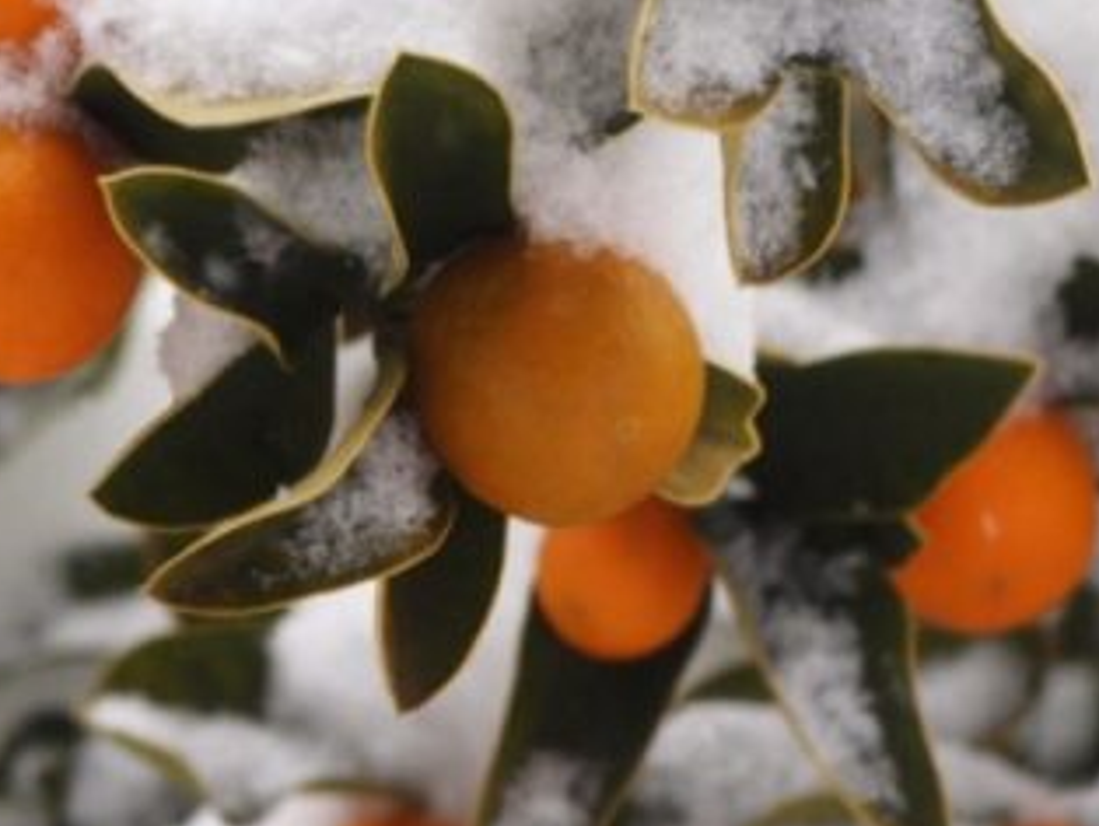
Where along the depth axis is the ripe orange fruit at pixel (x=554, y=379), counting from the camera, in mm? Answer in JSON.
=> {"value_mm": 393}
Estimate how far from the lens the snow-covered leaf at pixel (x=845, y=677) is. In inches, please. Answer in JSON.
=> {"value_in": 18.2}
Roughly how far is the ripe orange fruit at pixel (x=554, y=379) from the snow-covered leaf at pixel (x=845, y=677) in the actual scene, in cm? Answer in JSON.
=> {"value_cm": 8.3}
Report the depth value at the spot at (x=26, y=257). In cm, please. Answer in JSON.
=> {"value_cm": 40.3}
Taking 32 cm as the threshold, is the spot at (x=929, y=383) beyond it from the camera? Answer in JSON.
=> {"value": true}
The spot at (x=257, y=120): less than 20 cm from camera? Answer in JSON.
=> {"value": false}
